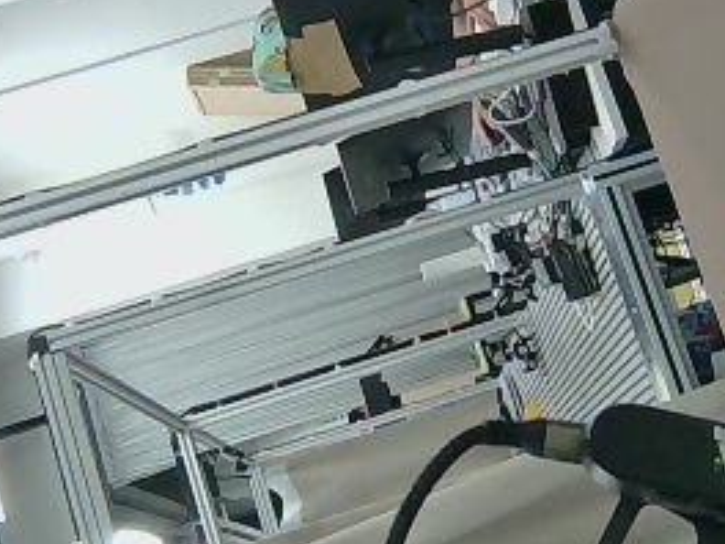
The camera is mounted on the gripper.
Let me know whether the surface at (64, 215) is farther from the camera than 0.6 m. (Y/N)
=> Y
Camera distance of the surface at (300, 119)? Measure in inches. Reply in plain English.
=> In camera coordinates, the surface at (300, 119) has a depth of 58.6 in.
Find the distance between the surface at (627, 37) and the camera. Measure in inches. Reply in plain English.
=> The surface at (627, 37) is at a depth of 56.6 in.
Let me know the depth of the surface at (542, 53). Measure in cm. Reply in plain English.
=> The distance between the lens and the surface at (542, 53) is 148.2 cm.
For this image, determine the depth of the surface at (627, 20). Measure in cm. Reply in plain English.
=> The surface at (627, 20) has a depth from the camera of 141.9 cm.
